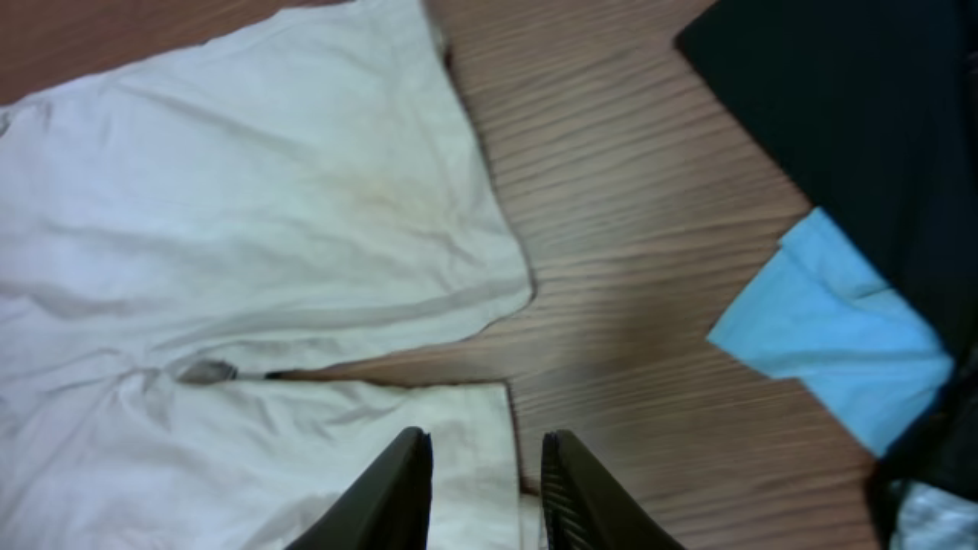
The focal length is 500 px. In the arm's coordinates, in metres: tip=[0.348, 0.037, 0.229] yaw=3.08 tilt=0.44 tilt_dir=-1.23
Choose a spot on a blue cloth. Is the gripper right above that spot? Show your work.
Blue cloth: pixel (816, 326)
Spot straight below the gripper: (551, 316)
Error right in the image ≈ 0.159 m
Error up in the image ≈ -0.001 m
Image right, in the arm's axes = (cos(yaw), sin(yaw)) = (cos(3.08), sin(3.08)) = (-0.998, 0.062)
Image up, in the arm's axes = (-sin(yaw), cos(yaw)) = (-0.062, -0.998)
Move = error right * image right + error up * image up = 0.159 * (-0.998, 0.062) + (-0.001) * (-0.062, -0.998) = (-0.159, 0.011) m
Goal = tip + move = (0.348, 0.037) + (-0.159, 0.011) = (0.189, 0.048) m
Distance to move = sqrt((-0.159)^2 + 0.011^2) = 0.159 m
Lined up (within 0.02 m)? 0.159 >= 0.02, so no
